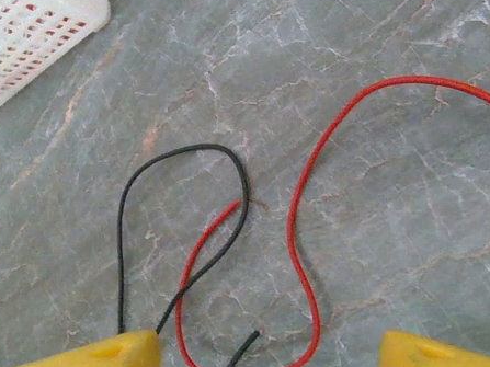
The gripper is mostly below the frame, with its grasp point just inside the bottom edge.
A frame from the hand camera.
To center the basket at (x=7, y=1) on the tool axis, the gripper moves 18cm left and 6cm up.
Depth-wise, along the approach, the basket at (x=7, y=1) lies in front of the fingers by 25cm.
